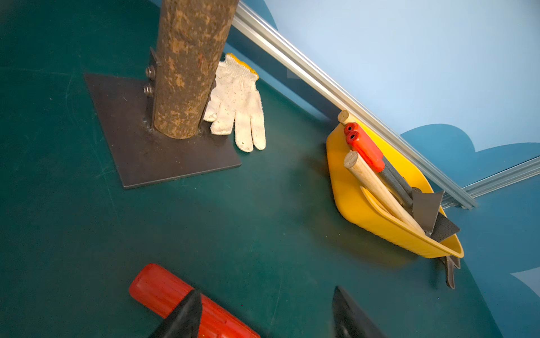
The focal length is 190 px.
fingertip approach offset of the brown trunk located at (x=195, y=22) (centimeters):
11
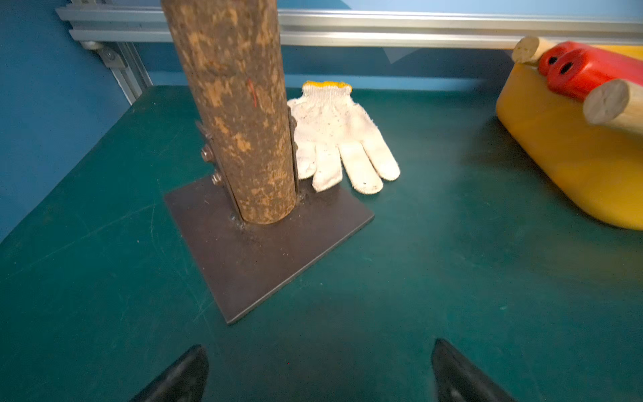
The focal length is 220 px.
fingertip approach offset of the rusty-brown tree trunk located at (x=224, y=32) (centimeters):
5
